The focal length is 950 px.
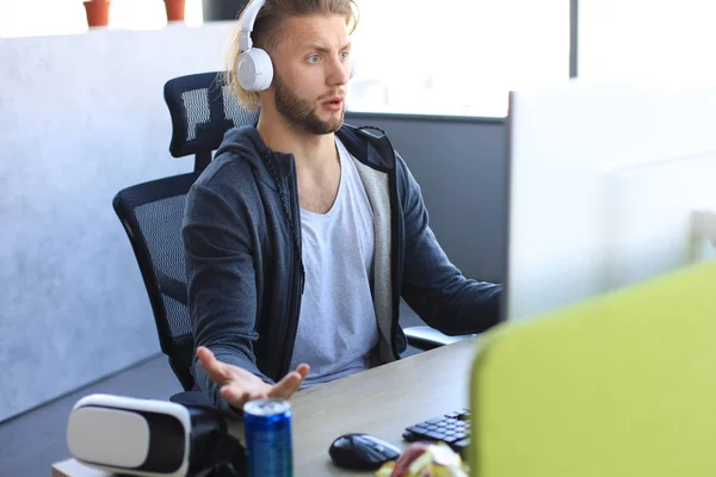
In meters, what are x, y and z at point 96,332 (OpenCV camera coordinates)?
(-0.89, 0.32, 3.22)

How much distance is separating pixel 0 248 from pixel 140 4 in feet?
3.85

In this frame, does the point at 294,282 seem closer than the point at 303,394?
No

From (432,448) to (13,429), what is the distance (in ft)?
7.11

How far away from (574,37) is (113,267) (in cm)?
171

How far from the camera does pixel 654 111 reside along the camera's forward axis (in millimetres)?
906

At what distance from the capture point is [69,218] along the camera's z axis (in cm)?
308

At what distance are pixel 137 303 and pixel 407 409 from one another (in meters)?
2.22

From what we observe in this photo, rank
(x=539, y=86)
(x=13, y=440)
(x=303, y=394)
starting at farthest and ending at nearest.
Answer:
(x=13, y=440)
(x=303, y=394)
(x=539, y=86)

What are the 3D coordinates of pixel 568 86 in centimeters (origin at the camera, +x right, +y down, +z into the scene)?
(18, -13, 83)

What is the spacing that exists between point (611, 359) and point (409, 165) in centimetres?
257

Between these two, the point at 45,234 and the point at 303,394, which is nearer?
the point at 303,394

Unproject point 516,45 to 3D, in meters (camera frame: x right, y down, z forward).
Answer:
(0.53, -0.64, 3.17)

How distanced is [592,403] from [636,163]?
26cm

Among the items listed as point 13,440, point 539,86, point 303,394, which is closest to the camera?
point 539,86

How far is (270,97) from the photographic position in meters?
1.77

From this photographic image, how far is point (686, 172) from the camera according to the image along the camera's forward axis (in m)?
0.95

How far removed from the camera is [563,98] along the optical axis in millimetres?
824

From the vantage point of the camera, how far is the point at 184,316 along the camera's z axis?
1.88 meters

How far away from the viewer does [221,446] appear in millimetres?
1140

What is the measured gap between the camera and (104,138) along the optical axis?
3168mm

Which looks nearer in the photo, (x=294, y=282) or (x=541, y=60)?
(x=294, y=282)

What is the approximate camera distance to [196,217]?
1623mm
